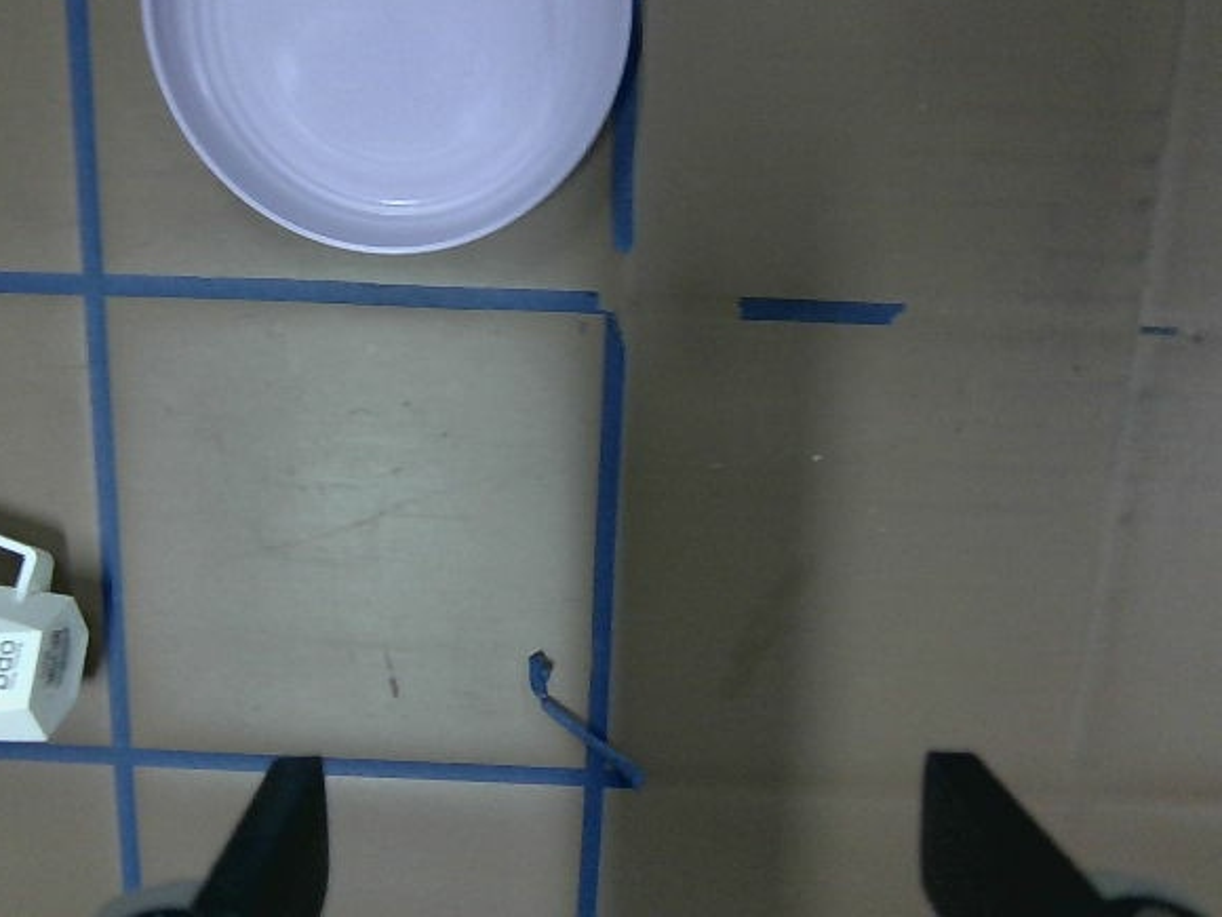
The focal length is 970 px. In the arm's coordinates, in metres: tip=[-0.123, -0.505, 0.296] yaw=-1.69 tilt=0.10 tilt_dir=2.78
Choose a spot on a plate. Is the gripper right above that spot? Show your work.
Plate: at (390, 74)
Where the gripper would land: (595, 409)
Offset right in the image ≈ -0.088 m
Offset up in the image ≈ 0.149 m
Image right, in the arm's axes = (cos(yaw), sin(yaw)) = (cos(-1.69), sin(-1.69)) = (-0.119, -0.993)
Image up, in the arm's axes = (-sin(yaw), cos(yaw)) = (0.993, -0.119)
Move = offset right * image right + offset up * image up = -0.088 * (-0.119, -0.993) + 0.149 * (0.993, -0.119) = (0.158, 0.070) m
Target = tip + move = (-0.123, -0.505) + (0.158, 0.070) = (0.035, -0.435) m
Length of the move = sqrt(0.158^2 + 0.070^2) = 0.173 m
Lined up (within 0.02 m)? 0.173 >= 0.02, so no
